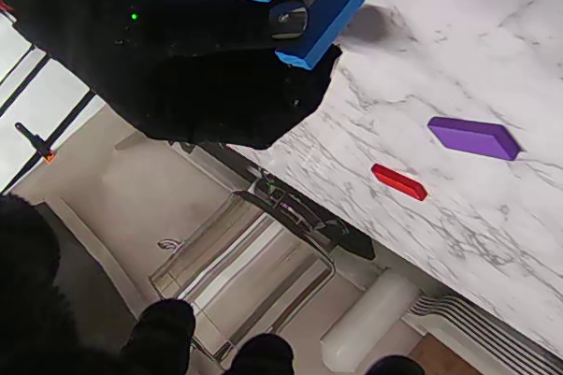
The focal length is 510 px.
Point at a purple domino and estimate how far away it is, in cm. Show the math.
Pixel: (470, 137)
Edge pixels: (429, 127), (518, 145)
Span in pixels = sqrt((518 - 429)^2 + (145 - 127)^2) = 91 px
True span ≈ 4.4 cm
Distance = focal length * true span / span in pixels = 510 * 4.4 / 91 = 24.7 cm
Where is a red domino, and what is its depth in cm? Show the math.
Pixel: (392, 179)
Edge pixels: (371, 168), (427, 195)
Span in pixels = sqrt((427 - 371)^2 + (195 - 168)^2) = 62 px
True span ≈ 4.7 cm
Distance = focal length * true span / span in pixels = 510 * 4.7 / 62 = 38.7 cm
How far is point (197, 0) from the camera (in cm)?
20.9
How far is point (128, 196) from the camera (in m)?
1.091
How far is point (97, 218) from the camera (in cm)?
108.7
